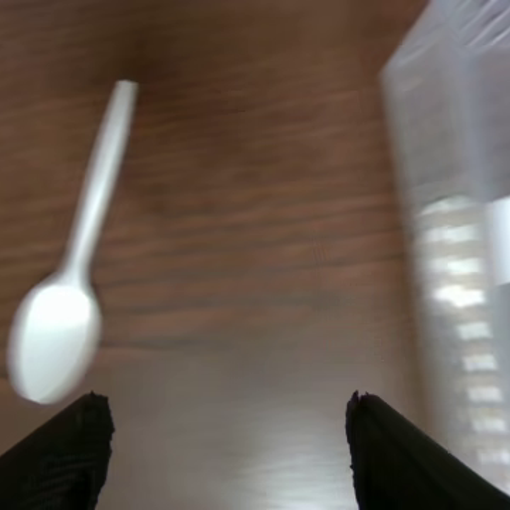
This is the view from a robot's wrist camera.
Fingertips to the white spoon near <55, 332>: how far?
1. 4in 2. 7in 3. 11in 4. 17in
2.
Whether the smooth white handle near <105, 160> is to the gripper's right.
1. Yes 2. No
2.
What distance is the smooth white handle near <105, 160> from the camera at?
1. 93in 2. 43in 3. 9in 4. 20in
3.
Up or down, going by the wrist camera, to point the end effector at the smooth white handle near <105, 160>?
1. up 2. down
1.
